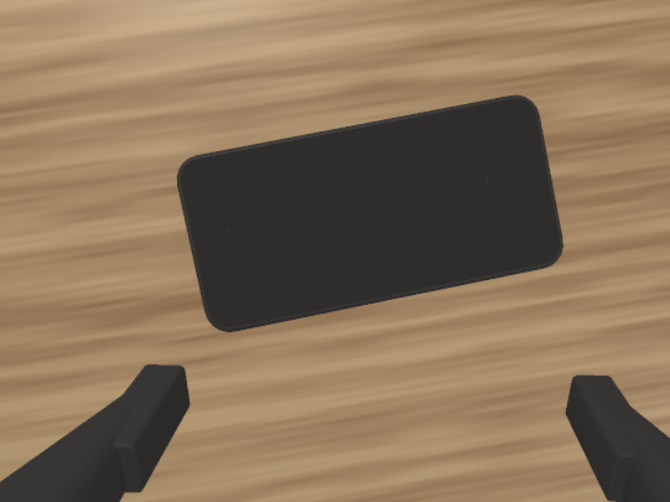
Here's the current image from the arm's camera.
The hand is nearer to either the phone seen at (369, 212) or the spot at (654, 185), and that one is the phone seen at (369, 212).
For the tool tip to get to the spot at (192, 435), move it 8.6 centimeters left, 9.1 centimeters down and 9.8 centimeters forward.
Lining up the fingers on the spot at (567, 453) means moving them 8.4 centimeters right and 10.4 centimeters down.
